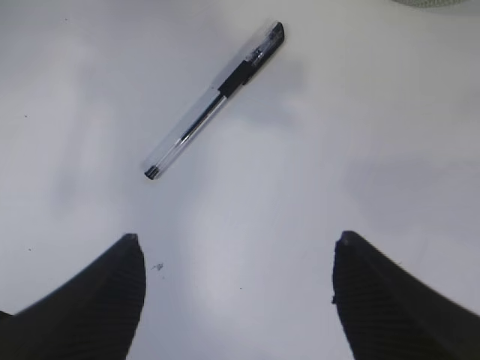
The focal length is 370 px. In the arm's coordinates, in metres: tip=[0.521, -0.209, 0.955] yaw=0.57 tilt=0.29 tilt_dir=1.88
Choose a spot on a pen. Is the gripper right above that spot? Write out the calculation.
Pen: pixel (215, 100)
Going straight down, the gripper lands at: (217, 168)
Error right in the picture ≈ -0.001 m
Error up in the picture ≈ 0.052 m
Picture right, in the arm's axes = (cos(yaw), sin(yaw)) = (cos(0.57), sin(0.57)) = (0.842, 0.540)
Picture up, in the arm's axes = (-sin(yaw), cos(yaw)) = (-0.540, 0.842)
Move = error right × picture right + error up × picture up = -0.001 × (0.842, 0.540) + 0.052 × (-0.540, 0.842) = (-0.029, 0.043) m
Goal = tip + move = (0.521, -0.209) + (-0.029, 0.043) = (0.492, -0.166) m
Distance to move = √((-0.029)² + 0.043²) = 0.052 m
Lined up (within 0.02 m)? 0.052 ≥ 0.02, so no
